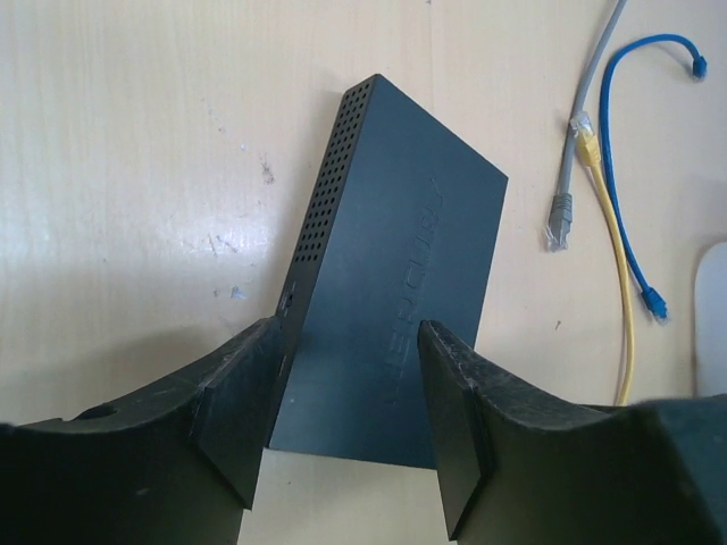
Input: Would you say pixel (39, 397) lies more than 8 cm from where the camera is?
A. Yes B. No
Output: A. Yes
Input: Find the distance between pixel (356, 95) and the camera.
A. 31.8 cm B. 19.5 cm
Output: B. 19.5 cm
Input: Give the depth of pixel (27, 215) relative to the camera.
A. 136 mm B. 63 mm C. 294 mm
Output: A. 136 mm
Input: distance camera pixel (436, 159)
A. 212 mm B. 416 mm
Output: A. 212 mm
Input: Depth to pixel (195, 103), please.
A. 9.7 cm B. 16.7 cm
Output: B. 16.7 cm
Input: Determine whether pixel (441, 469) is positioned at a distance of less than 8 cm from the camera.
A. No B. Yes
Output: A. No
